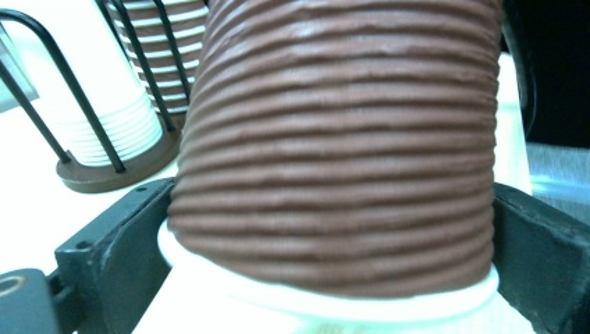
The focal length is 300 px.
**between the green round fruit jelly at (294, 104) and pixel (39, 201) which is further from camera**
not in this picture

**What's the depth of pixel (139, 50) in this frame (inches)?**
9.5

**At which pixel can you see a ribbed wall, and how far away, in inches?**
(334, 139), 1.9 inches

